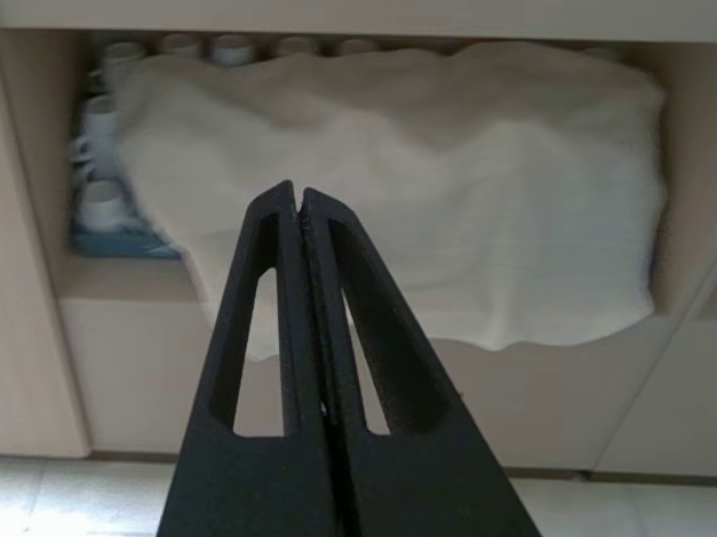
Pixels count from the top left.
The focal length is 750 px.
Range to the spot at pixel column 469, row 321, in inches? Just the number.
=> 39.5
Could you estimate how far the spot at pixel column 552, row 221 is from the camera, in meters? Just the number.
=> 0.988
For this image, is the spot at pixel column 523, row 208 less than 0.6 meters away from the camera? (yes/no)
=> no
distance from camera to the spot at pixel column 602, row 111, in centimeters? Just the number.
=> 100.0
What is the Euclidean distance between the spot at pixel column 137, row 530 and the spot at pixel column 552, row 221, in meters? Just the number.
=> 0.763
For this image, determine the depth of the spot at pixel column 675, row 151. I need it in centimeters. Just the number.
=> 102.0
